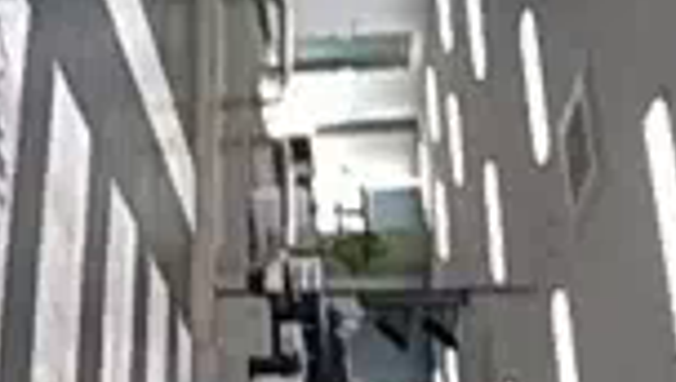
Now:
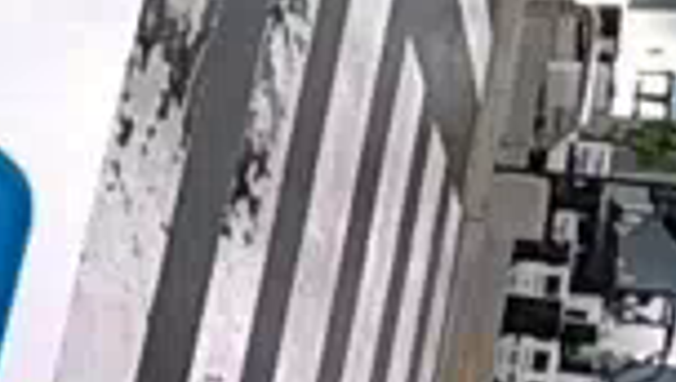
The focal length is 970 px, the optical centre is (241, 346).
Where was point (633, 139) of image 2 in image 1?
[341, 250]
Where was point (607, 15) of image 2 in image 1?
[296, 144]
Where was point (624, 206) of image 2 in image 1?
[342, 312]
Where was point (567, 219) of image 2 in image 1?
[292, 331]
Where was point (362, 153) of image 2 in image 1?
[82, 295]
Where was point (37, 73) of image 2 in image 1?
out of view
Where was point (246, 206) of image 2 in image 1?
out of view
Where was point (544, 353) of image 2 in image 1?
out of view
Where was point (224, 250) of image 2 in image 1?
out of view
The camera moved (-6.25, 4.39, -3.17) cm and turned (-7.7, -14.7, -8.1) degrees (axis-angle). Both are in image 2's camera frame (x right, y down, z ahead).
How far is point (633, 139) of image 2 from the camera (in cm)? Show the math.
In image 1: (341, 250)
Lens distortion: small
Corrected for the turn = (341, 250) rotated by (7.7, 14.7, 8.1) degrees = (634, 140)
Parallax in x = 634 − 633 = 1 px, too small to triangulate
Depth ≈ 973.7 cm
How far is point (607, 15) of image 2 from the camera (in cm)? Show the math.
In image 1: (296, 144)
Lens distortion: small
Corrected for the turn = (296, 144) rotated by (7.7, 14.7, 8.1) degrees = (603, 17)
Parallax in x = 603 − 607 = -4 px, too small to triangulate
Depth ≈ 976.7 cm
